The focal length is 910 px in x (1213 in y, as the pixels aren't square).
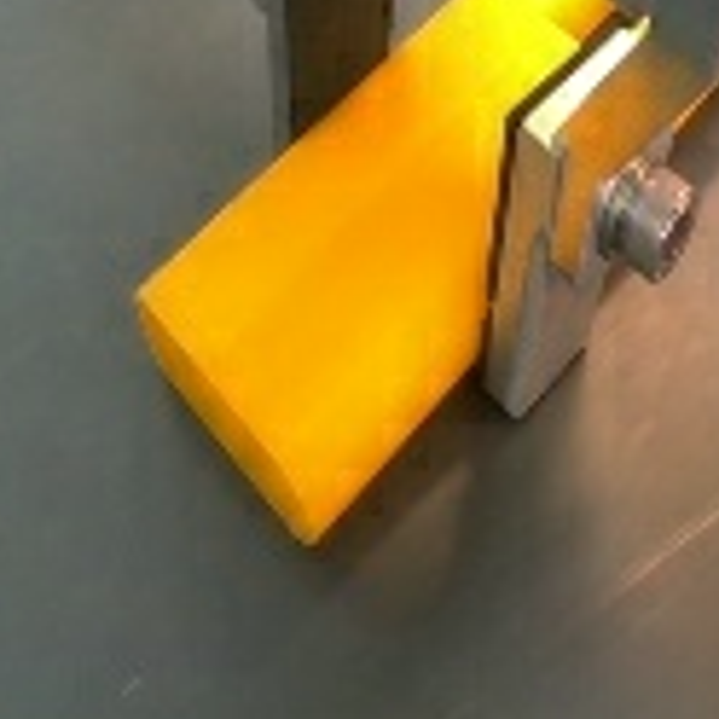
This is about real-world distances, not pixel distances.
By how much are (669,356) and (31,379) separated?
0.102 meters

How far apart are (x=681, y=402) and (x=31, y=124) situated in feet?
0.409

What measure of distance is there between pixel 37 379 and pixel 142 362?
17mm

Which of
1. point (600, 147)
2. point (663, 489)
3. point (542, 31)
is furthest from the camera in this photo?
point (542, 31)

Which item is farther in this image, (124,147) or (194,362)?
(124,147)

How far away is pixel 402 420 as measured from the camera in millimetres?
126

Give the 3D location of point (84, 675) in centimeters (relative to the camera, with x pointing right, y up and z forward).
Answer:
(-3.7, -3.2, 12.1)

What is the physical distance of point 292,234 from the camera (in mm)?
133

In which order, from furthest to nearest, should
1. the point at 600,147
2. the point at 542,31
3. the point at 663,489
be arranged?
the point at 542,31 > the point at 663,489 > the point at 600,147

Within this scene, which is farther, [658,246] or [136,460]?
[136,460]

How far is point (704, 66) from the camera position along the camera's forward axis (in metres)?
0.104

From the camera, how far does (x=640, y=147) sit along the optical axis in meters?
0.115

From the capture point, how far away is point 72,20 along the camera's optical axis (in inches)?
7.57

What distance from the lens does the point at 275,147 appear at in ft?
0.506

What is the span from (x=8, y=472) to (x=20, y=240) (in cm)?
3.8

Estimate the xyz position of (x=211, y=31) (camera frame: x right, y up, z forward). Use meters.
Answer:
(-0.030, 0.050, 0.188)

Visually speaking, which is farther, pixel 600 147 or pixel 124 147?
pixel 124 147

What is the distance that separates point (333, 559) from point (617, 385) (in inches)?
1.94

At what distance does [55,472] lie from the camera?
0.137 metres

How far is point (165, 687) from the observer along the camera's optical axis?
0.120 m

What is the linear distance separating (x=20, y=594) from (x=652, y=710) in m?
0.087

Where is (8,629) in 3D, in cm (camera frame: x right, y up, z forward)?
(-4.9, -2.8, 12.5)

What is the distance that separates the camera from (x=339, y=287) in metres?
0.129
